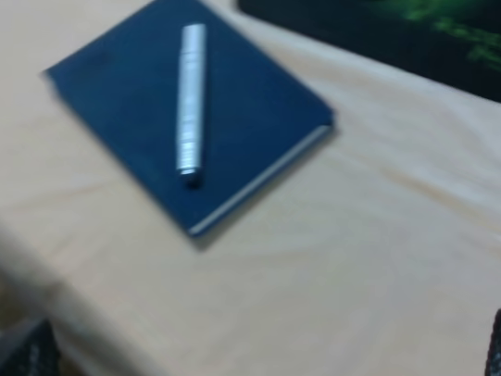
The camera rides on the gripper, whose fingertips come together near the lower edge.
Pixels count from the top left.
(1) if the hand moves 0.2 m straight ahead, does it still fall short of the notebook at (265, 119)
a. No b. Yes
Solution: b. Yes
(2) Looking at the image, does the pen at (191, 83) sit to the right of the end effector?
a. No b. Yes
Solution: a. No
(3) Along the approach direction, how far must the gripper still advance to reach the pen at (191, 83)?
a. 0.773 m b. 0.356 m c. 0.164 m
Solution: b. 0.356 m
